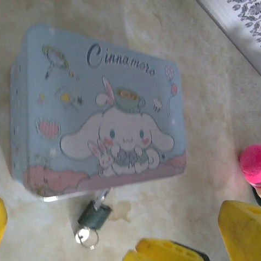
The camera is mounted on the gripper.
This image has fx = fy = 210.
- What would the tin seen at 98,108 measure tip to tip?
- roughly 18.2 cm
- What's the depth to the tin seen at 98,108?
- roughly 18.2 cm
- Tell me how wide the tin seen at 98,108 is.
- roughly 12.8 cm
